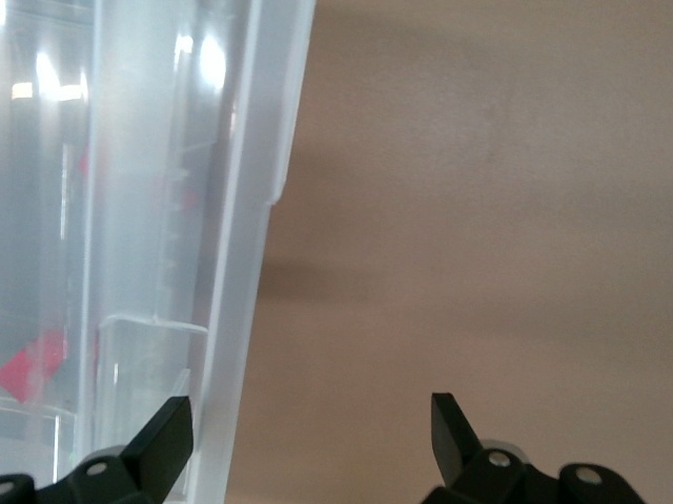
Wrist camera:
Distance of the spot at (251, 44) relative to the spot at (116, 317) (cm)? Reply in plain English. The real-world distance between the spot at (116, 317) and the spot at (251, 44) is approximately 20.6 centimeters.
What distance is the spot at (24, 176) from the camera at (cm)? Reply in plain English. The spot at (24, 176) lies at roughly 27.5 centimeters from the camera.
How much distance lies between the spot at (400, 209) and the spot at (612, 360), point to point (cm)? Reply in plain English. The distance of the spot at (400, 209) from the spot at (612, 360) is about 22.7 centimeters.
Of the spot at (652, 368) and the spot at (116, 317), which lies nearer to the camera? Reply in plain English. Weighing the spot at (652, 368) against the spot at (116, 317) for camera distance, the nearer is the spot at (116, 317).
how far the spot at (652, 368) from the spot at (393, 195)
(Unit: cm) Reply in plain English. The vector from the spot at (652, 368) to the spot at (393, 195) has a length of 27.0 centimeters.
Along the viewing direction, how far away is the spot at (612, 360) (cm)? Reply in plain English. From where the picture was taken, the spot at (612, 360) is about 34.3 centimeters away.
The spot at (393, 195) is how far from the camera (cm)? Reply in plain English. The camera depth at the spot at (393, 195) is 30.5 centimeters.
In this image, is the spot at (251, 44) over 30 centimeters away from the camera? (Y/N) N
